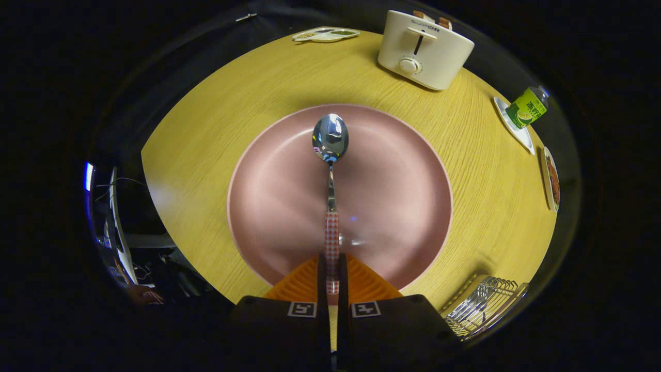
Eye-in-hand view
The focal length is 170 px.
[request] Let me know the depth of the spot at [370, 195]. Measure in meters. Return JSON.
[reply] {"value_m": 0.158}
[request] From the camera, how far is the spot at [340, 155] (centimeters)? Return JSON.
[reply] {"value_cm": 16.1}
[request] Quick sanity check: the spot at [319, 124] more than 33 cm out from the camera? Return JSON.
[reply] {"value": false}
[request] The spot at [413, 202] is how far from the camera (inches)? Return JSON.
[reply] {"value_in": 6.0}
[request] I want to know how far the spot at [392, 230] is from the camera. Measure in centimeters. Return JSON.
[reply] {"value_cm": 15.0}
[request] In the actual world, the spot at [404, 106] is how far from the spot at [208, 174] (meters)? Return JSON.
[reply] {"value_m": 0.281}
